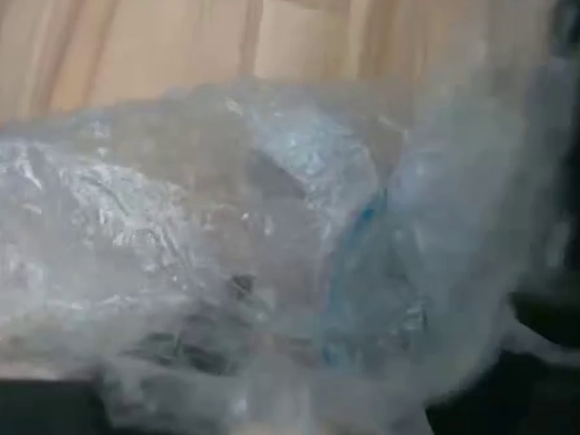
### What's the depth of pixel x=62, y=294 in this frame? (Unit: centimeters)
15.7

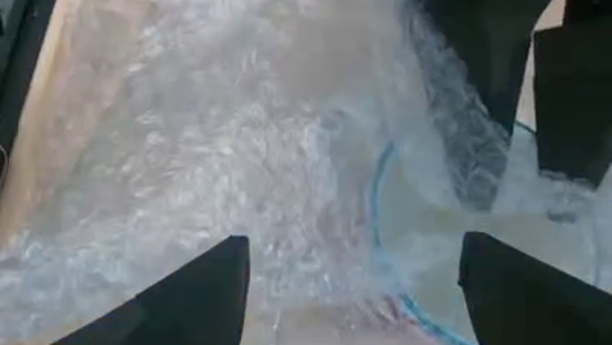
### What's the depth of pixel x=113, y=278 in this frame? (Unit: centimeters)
23.7

